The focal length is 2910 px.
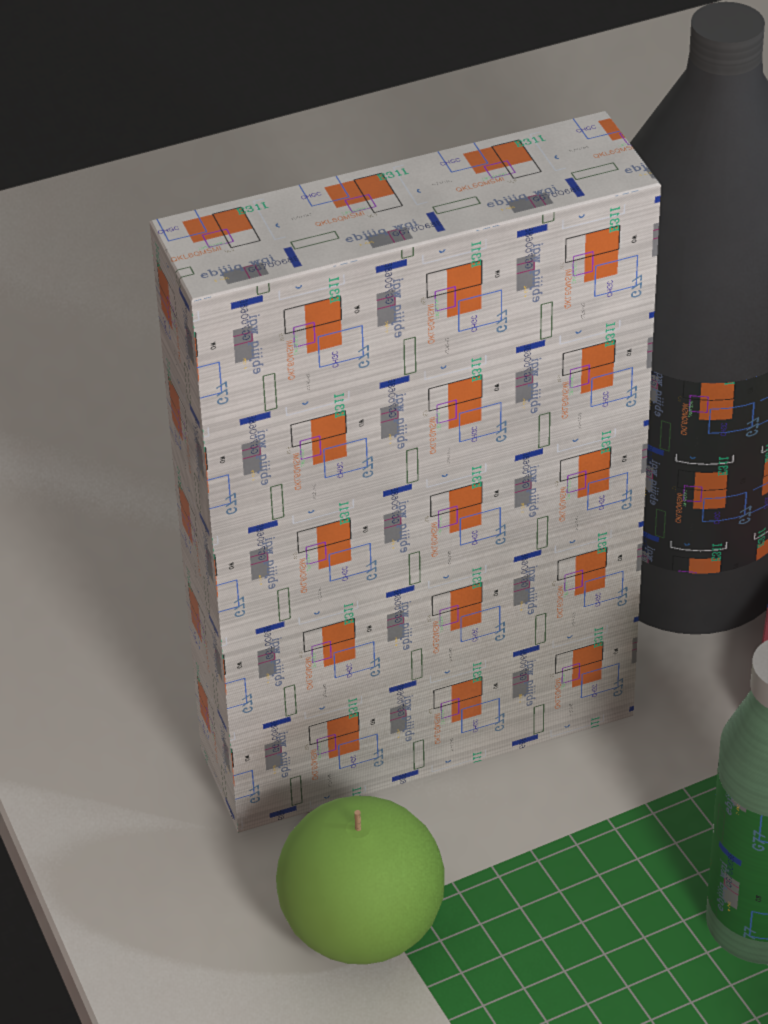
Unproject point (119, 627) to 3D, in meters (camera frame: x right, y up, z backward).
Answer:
(-0.125, -0.055, -1.378)

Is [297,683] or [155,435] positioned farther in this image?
[155,435]

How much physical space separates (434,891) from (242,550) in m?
0.165

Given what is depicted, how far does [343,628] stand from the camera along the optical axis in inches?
48.06

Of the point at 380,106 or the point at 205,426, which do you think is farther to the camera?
the point at 380,106

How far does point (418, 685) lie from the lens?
126.1 cm

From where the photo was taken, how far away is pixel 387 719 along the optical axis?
126.8 cm

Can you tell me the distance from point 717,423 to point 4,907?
91.7 cm

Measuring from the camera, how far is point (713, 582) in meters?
1.343

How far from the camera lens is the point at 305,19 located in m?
2.836

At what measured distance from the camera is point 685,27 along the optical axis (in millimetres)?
1736

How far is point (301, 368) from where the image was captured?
1118 millimetres

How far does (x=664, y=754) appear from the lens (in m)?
1.311

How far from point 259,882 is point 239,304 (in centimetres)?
29.6

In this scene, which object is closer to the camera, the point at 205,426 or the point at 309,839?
the point at 205,426

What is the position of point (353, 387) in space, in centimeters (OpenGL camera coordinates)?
(-1.2, 4.9, -113.4)

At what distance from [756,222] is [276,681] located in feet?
0.911
